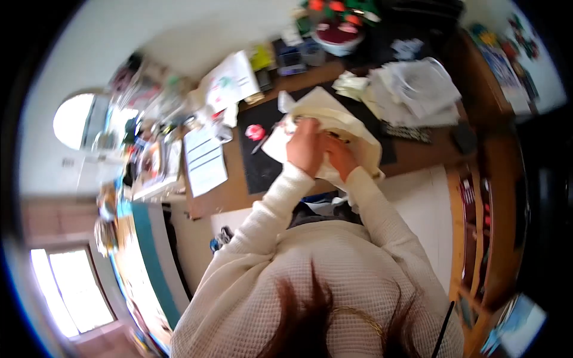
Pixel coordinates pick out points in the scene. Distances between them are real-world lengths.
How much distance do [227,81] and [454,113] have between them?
813mm

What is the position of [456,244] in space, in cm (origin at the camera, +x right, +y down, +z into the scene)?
(117.3, 46.3, 94.5)

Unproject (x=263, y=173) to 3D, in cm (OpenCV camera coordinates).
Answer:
(-11.8, -2.9, 59.2)

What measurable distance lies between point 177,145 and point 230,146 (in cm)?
32.3

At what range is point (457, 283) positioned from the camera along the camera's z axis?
0.85 metres

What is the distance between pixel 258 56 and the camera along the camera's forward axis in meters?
0.56

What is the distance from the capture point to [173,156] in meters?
0.71

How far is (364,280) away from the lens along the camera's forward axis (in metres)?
0.21

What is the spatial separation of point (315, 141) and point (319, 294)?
0.24 meters

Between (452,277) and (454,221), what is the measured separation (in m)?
0.46

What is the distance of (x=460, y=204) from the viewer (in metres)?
0.89

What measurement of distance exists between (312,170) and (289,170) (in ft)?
0.14

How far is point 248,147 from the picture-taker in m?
0.62

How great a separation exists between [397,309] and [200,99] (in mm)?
854

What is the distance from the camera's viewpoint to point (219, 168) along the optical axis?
655 millimetres

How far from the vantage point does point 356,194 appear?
0.41 metres

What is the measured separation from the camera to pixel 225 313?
0.555 ft

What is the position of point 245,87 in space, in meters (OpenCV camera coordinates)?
(-0.191, -0.334, 0.565)
